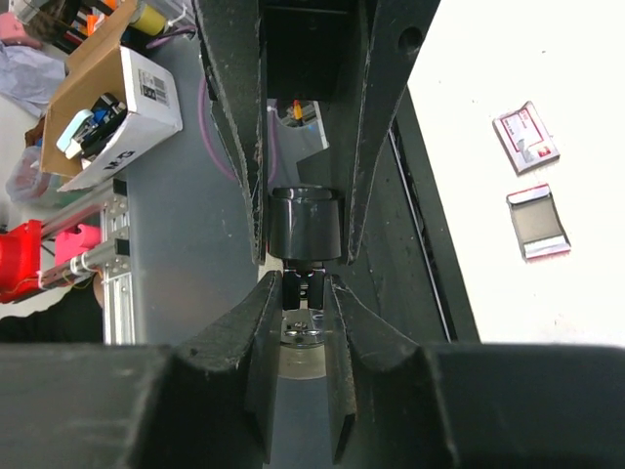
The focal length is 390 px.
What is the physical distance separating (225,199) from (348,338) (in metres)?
0.541

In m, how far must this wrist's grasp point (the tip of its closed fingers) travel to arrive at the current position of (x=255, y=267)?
0.408

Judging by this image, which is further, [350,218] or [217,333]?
[350,218]

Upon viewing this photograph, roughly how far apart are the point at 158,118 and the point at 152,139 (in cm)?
5.2

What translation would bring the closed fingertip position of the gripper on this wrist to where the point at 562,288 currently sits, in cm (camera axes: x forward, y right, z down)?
(21.0, 24.0, 3.4)

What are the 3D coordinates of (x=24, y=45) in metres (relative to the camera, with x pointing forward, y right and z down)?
(2.031, -1.526, -1.002)

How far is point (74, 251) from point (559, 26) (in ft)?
2.807

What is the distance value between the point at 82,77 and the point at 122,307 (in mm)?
413

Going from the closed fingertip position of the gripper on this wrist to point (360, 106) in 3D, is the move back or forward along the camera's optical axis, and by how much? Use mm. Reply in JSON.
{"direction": "back", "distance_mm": 26}

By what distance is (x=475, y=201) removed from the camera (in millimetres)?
412

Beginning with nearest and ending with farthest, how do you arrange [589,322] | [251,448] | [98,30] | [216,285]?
[251,448] → [589,322] → [216,285] → [98,30]

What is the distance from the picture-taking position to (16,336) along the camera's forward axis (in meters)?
0.878

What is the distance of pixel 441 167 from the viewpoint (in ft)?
1.433

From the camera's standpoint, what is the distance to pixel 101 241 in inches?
29.85

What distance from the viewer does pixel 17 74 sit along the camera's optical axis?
81.99 inches

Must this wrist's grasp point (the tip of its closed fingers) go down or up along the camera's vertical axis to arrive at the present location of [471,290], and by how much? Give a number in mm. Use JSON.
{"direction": "down", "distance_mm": 41}

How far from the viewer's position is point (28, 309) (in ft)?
3.108

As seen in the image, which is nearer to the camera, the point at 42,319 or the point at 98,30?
the point at 98,30

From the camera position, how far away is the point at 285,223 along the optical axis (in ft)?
0.424

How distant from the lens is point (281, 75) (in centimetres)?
13.8

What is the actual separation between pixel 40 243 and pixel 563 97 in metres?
0.964

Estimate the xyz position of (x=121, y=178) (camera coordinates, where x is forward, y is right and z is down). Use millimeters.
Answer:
(733, -363, -105)

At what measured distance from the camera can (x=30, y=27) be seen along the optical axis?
1272 millimetres

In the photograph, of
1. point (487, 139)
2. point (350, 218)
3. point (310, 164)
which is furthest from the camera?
point (310, 164)

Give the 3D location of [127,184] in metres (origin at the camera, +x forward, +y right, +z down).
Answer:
(0.738, -0.353, -0.094)

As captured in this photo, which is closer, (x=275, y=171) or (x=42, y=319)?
(x=275, y=171)

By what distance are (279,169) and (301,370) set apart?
0.450 meters
